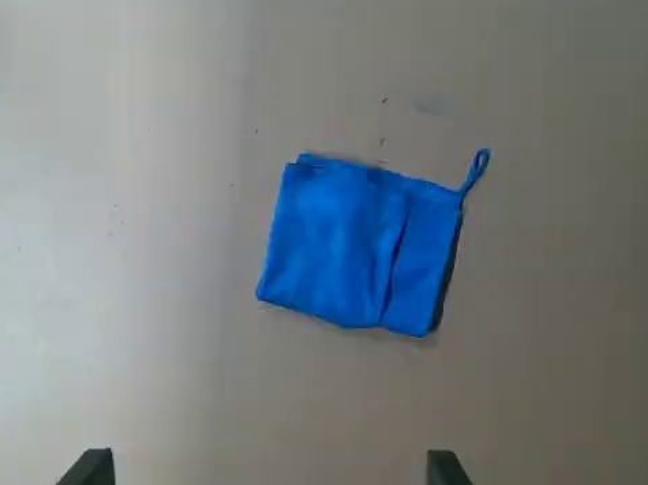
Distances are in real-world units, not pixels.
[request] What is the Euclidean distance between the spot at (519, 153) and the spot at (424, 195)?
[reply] 0.095 m
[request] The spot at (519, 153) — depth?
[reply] 0.498 m
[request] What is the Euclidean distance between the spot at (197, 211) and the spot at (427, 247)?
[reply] 0.221 m
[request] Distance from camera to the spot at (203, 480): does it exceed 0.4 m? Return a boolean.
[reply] true
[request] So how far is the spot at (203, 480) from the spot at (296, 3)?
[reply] 0.474 m
